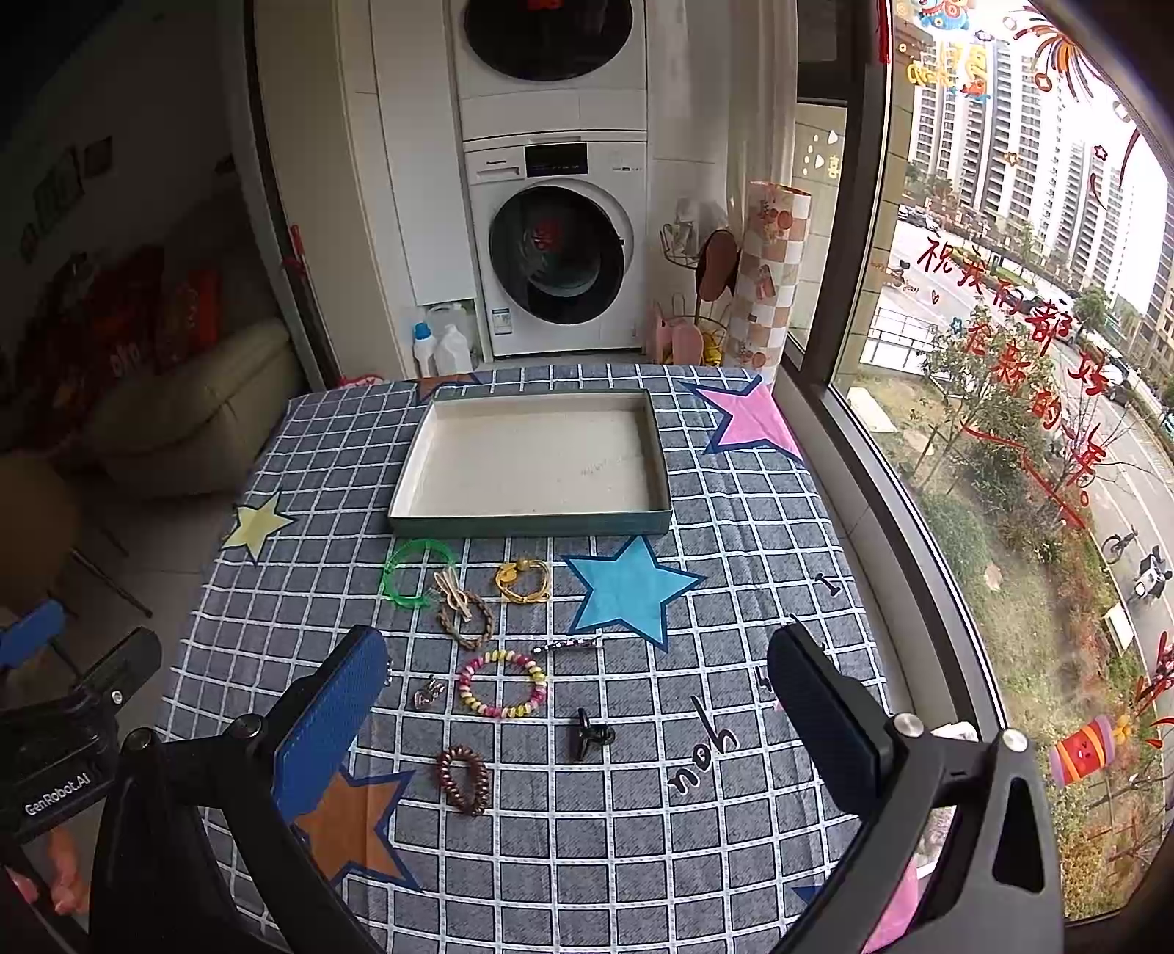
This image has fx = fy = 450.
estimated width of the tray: 0.305 metres.
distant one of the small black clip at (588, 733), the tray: The tray.
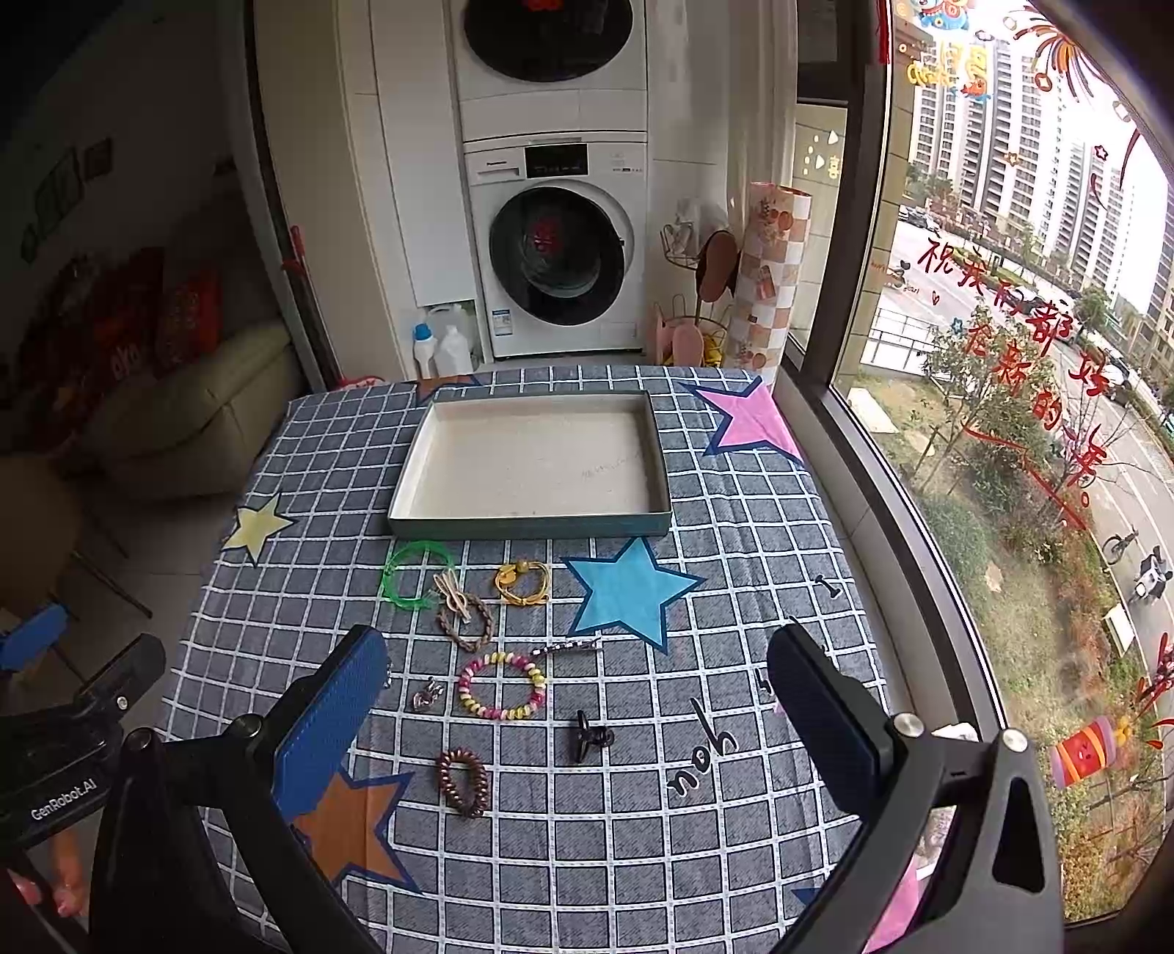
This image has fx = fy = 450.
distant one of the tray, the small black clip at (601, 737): The tray.
